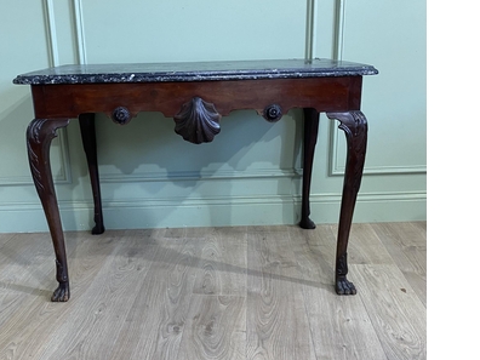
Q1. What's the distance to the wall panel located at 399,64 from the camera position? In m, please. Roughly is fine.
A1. about 2.7 m

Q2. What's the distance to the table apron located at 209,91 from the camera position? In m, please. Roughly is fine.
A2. about 2.1 m

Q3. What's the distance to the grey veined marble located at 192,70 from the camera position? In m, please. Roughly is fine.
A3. about 2.1 m

